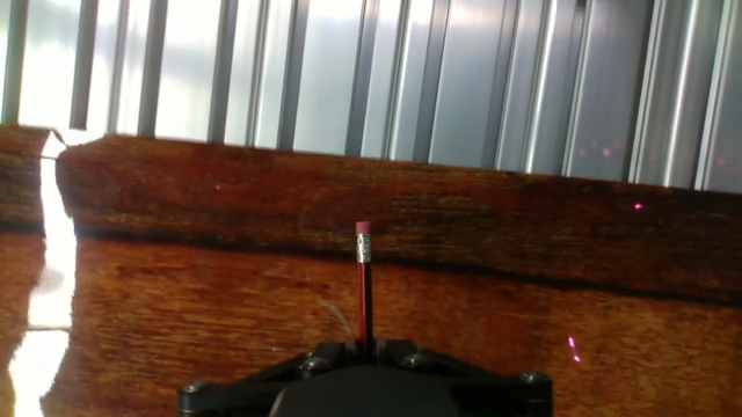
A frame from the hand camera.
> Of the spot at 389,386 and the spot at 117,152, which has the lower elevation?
spot at 117,152
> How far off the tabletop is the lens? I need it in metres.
0.303
